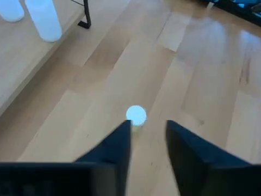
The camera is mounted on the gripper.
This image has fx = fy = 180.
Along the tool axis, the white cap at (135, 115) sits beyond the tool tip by 10.9 cm.
